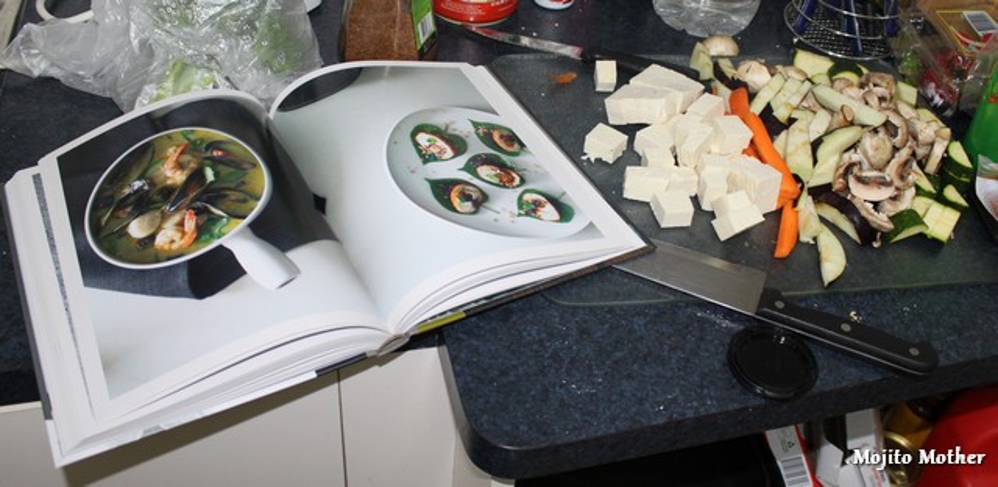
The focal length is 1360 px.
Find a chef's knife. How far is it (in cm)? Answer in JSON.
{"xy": [775, 306], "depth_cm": 98.9}
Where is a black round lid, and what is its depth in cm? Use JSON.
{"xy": [772, 362], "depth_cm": 97.3}
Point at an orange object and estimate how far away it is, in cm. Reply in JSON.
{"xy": [764, 144], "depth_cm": 110.5}
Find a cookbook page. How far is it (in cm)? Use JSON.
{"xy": [440, 181], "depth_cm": 102.2}
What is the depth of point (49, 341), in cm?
92.4
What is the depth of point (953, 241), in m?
1.075
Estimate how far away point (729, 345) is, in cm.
98.1
